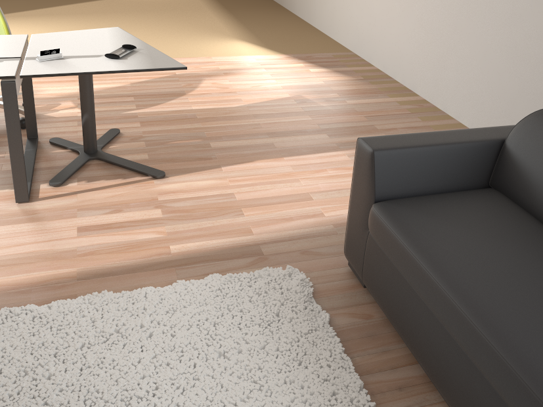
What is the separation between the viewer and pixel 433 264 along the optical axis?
77.6 inches

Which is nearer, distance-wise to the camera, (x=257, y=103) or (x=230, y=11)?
(x=257, y=103)

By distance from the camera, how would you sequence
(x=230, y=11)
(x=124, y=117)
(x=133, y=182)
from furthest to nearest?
(x=230, y=11), (x=124, y=117), (x=133, y=182)

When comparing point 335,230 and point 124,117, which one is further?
point 124,117

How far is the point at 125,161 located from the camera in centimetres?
346

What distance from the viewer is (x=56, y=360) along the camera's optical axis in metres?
2.11

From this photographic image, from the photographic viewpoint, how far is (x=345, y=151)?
3804mm

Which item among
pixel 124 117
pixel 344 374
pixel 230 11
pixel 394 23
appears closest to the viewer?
pixel 344 374

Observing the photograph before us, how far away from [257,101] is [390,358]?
8.87 ft

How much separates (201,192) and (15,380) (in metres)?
1.44

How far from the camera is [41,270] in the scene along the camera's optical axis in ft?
8.48

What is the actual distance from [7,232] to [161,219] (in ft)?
2.38

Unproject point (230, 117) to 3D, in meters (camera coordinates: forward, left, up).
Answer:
(4.20, 0.30, 0.63)

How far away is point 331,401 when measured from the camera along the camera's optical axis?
6.66ft

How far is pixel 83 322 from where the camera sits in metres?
2.28

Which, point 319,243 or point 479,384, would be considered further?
point 319,243

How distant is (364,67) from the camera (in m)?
5.49

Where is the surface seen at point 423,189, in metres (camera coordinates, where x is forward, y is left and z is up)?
(2.39, -0.62, 0.06)

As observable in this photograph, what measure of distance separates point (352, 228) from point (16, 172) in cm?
171

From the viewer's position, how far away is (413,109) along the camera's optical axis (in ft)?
15.0

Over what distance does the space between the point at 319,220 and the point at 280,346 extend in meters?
0.95

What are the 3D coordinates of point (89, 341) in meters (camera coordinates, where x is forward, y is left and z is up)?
(2.20, 0.66, -0.50)

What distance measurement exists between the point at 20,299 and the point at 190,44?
4.03 meters
